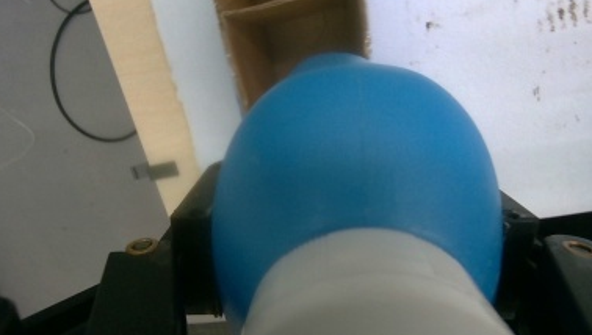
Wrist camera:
Query: At what distance from the camera does the bottle at <360, 171> appear?
Options: 0.03 metres | 0.04 metres | 0.10 metres | 0.06 metres
Result: 0.06 metres
Query: Tell me how far it is between the bottle at <360, 171> and the surface at <50, 187>.
Options: 0.89 metres | 1.52 metres | 0.52 metres | 2.60 metres
Result: 1.52 metres
Query: How much distance separates the camera from the surface at <454, 27>?
Options: 0.26 metres | 0.72 metres | 0.37 metres | 0.52 metres
Result: 0.37 metres
Query: How much distance separates the camera from the surface at <462, 66>?
Options: 0.38 metres | 0.08 metres | 0.13 metres | 0.22 metres
Result: 0.38 metres
Query: Report the depth value at the surface at <204, 288>.
Options: 0.15 metres | 0.08 metres | 0.29 metres | 0.04 metres
Result: 0.08 metres
Query: Depth estimate for the surface at <50, 187>, please.
Options: 2.17 metres | 1.27 metres
Result: 1.27 metres
